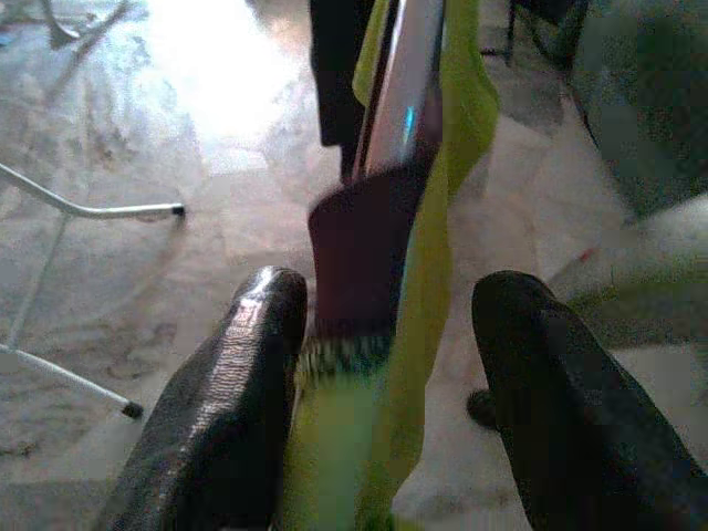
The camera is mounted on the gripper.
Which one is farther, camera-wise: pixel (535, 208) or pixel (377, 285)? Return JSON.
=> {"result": "pixel (535, 208)"}
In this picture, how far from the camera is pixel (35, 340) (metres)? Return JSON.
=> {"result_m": 0.921}
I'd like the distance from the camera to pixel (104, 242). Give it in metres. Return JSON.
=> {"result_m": 1.043}
